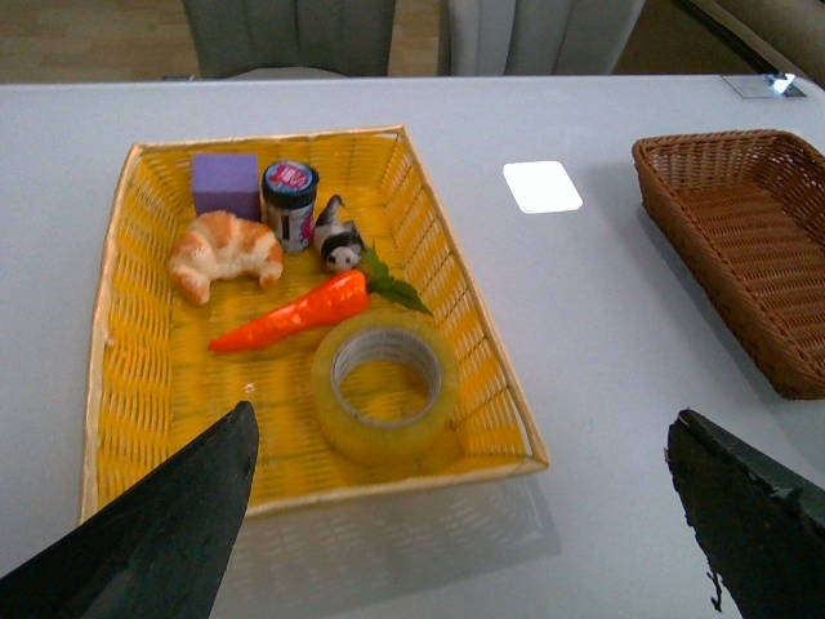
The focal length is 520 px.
the basket at pixel 159,387 side relative to gripper (left/right) - Left
the basket at pixel 159,387 depth value - 0.394 m
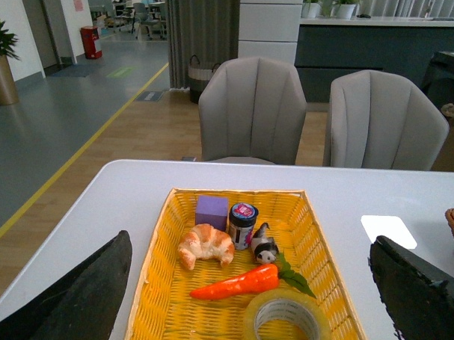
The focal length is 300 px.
the tape side relative to gripper (left/right) - Right
the tape depth value - 0.415 m
